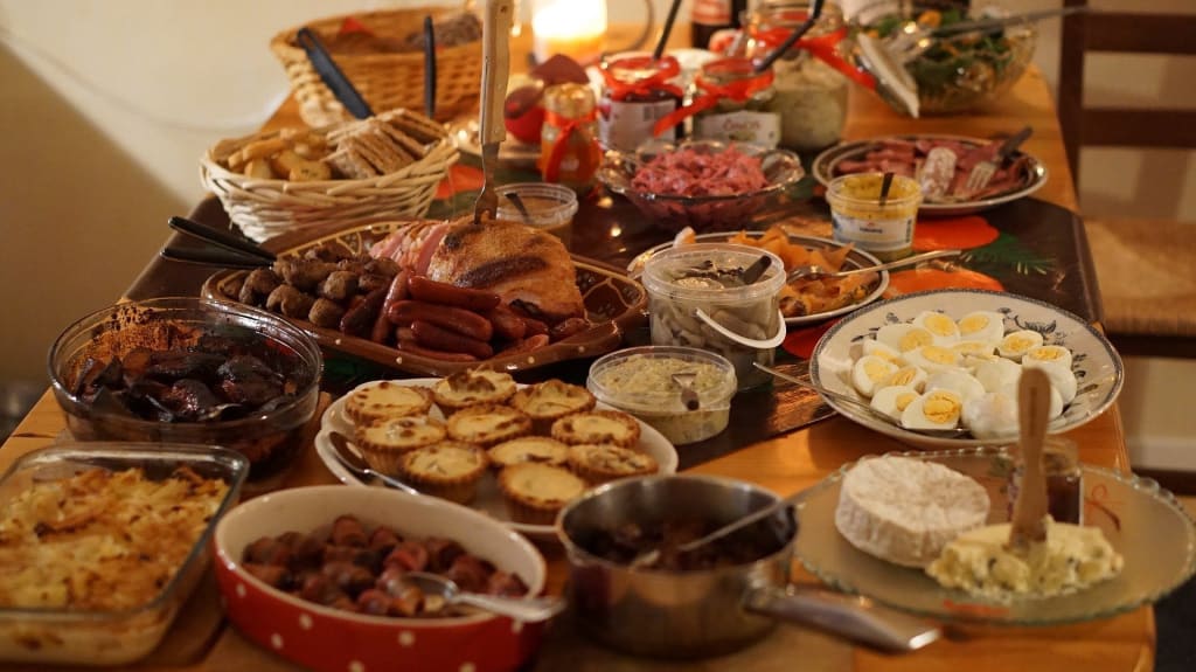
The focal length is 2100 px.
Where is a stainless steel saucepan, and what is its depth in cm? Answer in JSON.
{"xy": [710, 589], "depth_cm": 148.9}
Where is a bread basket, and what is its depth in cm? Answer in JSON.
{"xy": [329, 194], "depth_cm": 220.5}
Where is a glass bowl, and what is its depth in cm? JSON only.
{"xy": [190, 332], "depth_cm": 191.4}
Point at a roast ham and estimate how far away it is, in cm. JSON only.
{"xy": [492, 263], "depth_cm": 199.7}
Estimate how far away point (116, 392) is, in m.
1.763
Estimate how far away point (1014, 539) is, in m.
1.569
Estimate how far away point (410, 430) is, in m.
1.716
